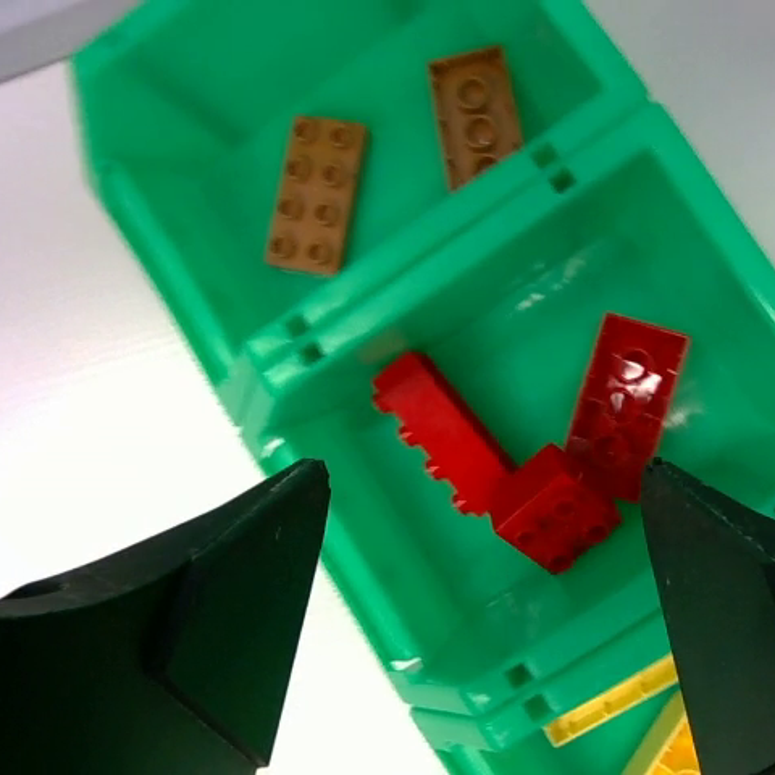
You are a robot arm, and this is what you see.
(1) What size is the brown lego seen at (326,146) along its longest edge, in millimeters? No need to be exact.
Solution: 62
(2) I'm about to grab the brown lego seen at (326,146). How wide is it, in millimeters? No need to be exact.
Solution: 32
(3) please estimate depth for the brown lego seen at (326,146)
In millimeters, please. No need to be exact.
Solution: 257
